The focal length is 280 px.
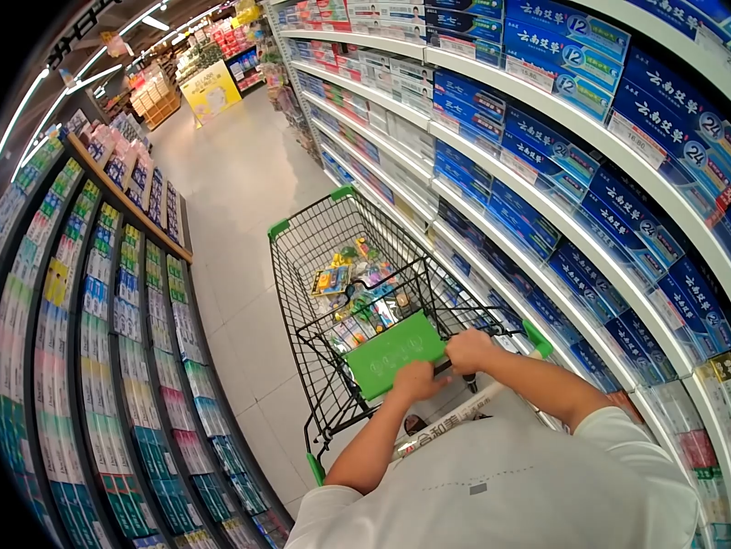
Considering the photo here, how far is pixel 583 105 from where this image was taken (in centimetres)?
28.4

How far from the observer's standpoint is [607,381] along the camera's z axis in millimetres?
570

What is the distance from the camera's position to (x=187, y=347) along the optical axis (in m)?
1.49

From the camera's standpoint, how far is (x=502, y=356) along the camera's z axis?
1.438 ft

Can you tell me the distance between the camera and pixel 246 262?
6.709 feet

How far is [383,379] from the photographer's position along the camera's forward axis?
2.341ft

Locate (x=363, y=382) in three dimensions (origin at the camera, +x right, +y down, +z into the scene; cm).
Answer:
(-0.9, 29.3, 72.3)

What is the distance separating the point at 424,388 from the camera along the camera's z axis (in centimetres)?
47.9

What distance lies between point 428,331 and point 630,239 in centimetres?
56.7

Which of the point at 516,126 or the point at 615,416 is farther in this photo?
the point at 516,126

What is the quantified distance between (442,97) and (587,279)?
0.58m

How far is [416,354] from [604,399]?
20.40 inches

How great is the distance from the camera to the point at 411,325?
2.513 ft

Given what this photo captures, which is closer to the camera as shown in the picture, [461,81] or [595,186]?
[595,186]

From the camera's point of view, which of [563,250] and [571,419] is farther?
[563,250]

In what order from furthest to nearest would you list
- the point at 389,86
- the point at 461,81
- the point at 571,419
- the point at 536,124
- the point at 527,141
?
1. the point at 389,86
2. the point at 461,81
3. the point at 527,141
4. the point at 536,124
5. the point at 571,419

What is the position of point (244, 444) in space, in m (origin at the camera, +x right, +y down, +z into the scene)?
(-0.771, 1.005, 1.355)

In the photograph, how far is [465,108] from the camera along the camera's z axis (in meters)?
0.56

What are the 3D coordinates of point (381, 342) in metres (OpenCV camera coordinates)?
(0.043, 0.190, 0.772)

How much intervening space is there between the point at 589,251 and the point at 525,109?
32.7 centimetres

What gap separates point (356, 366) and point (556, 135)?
73.8cm

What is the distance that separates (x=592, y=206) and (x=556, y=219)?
4.28 inches

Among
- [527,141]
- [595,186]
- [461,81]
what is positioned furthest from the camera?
[461,81]
